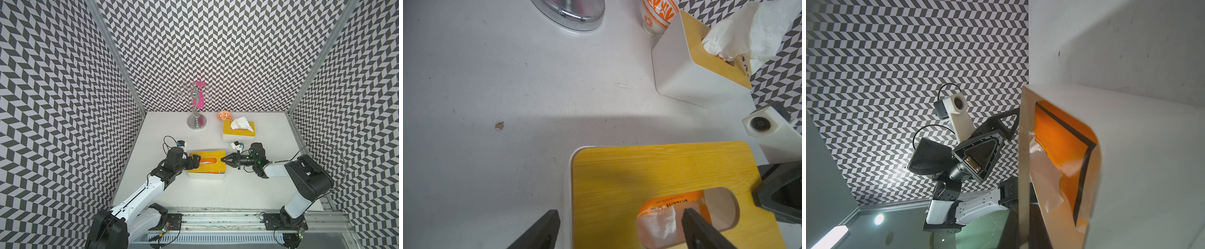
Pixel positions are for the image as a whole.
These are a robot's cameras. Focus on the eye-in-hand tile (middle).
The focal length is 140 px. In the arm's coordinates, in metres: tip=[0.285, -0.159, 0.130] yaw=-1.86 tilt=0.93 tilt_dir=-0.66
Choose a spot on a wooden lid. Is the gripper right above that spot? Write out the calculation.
Wooden lid: pixel (651, 172)
Where the gripper would land: (605, 210)
Gap right in the picture ≈ 0.044 m
Gap up in the picture ≈ 0.029 m
Picture right, in the arm's axes = (cos(yaw), sin(yaw)) = (cos(-1.86), sin(-1.86)) = (-0.285, -0.958)
Picture up, in the arm's axes = (-sin(yaw), cos(yaw)) = (0.958, -0.285)
Move = gap right × picture right + gap up × picture up = 0.044 × (-0.285, -0.958) + 0.029 × (0.958, -0.285) = (0.015, -0.050) m
New position = tip + move = (0.285, -0.159) + (0.015, -0.050) = (0.300, -0.209) m
Distance to move = √(0.015² + (-0.050)²) = 0.052 m
Lined up (within 0.02 m)? 0.052 ≥ 0.02, so no
